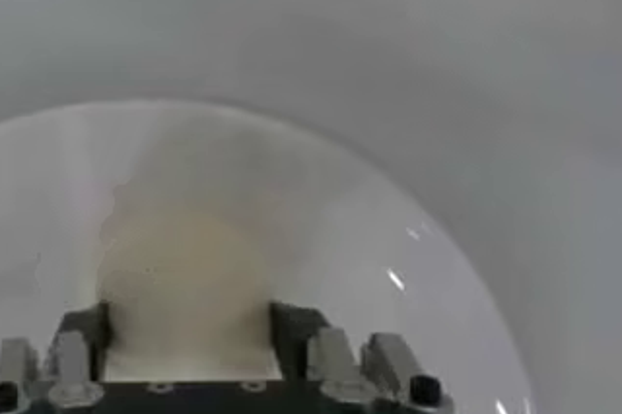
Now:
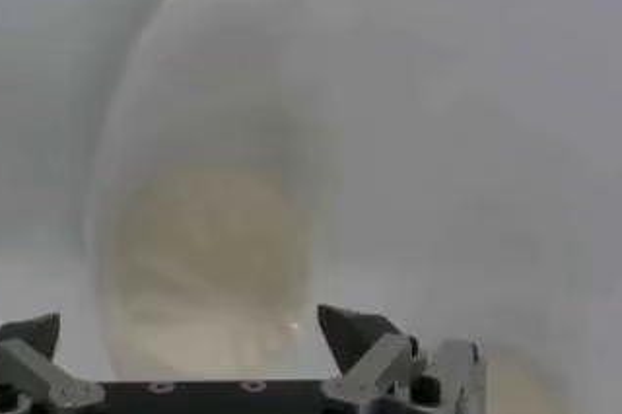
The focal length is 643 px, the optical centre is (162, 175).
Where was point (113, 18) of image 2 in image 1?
out of view
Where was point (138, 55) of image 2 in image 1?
out of view
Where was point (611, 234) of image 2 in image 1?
out of view
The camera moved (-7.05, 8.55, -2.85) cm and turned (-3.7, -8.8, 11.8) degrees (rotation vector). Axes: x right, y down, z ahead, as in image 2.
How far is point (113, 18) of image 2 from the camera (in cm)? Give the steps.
Match in image 1: out of view, so can't triangulate
Depth by eye ≈ 27.1 cm
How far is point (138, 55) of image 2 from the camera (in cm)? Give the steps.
Match in image 1: out of view, so can't triangulate
Depth by eye ≈ 25.3 cm
